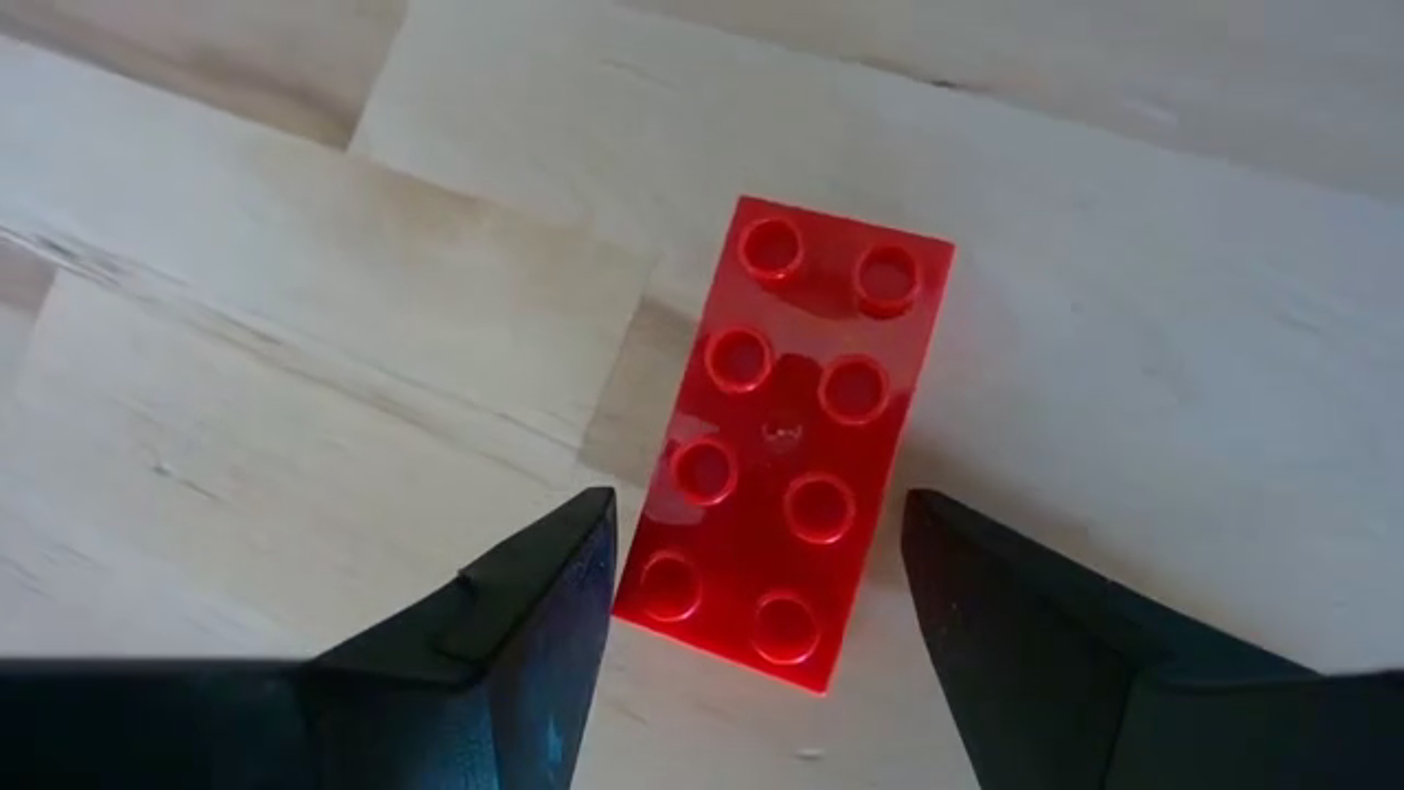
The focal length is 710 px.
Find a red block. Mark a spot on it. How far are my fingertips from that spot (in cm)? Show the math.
Where the fingertips would meet: pixel (772, 526), depth ≈ 11.0 cm
Red block: pixel (757, 523), depth ≈ 9.3 cm
Forward = object depth − fingertip depth = 9.3 − 11.0 = -1.7 cm
Right of the fingertips ≈ -0.3 cm
Down from the fingertips ≈ -0.3 cm
Total distance = √(forward² + right² + down²) = √((-1.7)² + (-0.3)² + (-0.3)²) = 1.8 cm
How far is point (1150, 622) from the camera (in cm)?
6.7
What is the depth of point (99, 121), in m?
0.156
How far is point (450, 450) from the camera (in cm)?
12.9
